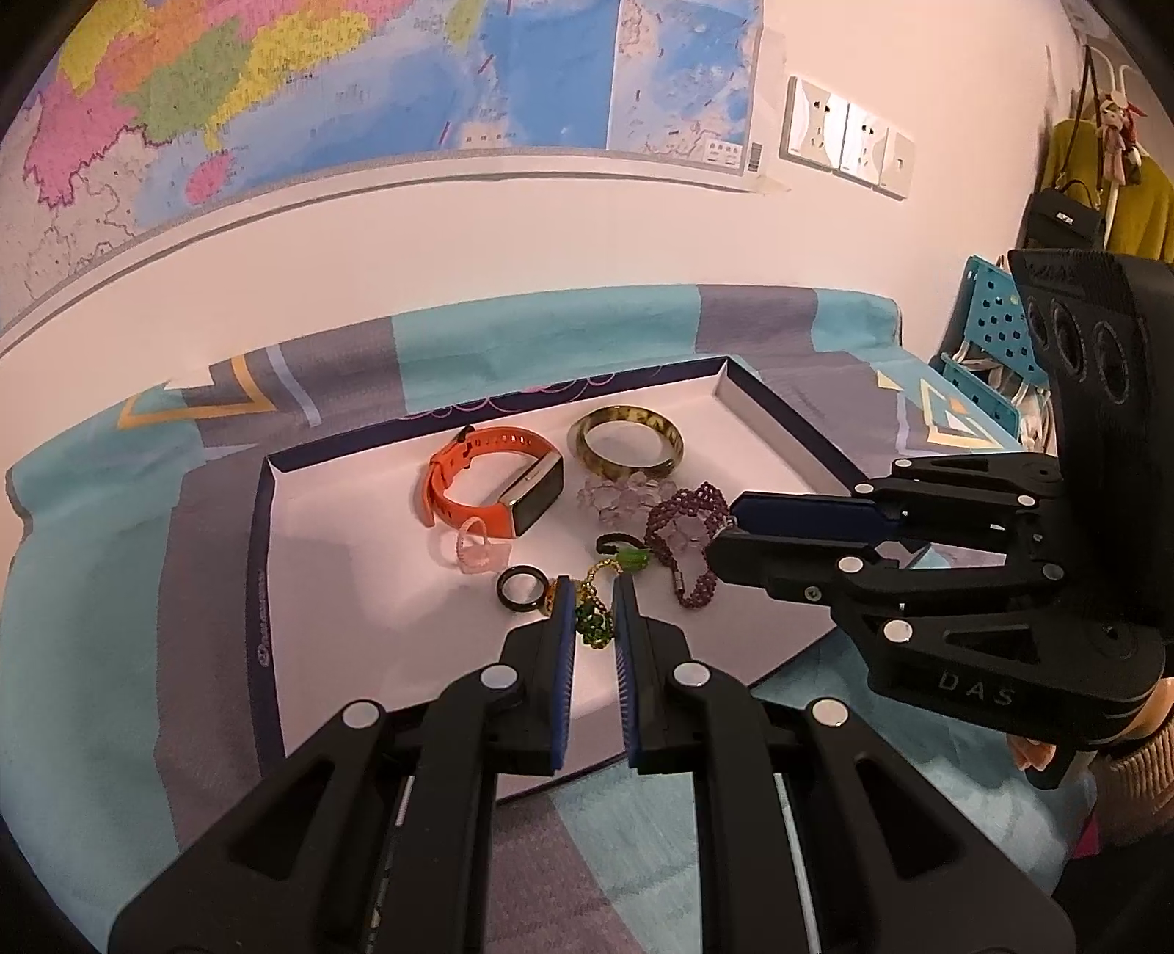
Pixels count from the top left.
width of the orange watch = 67 millimetres
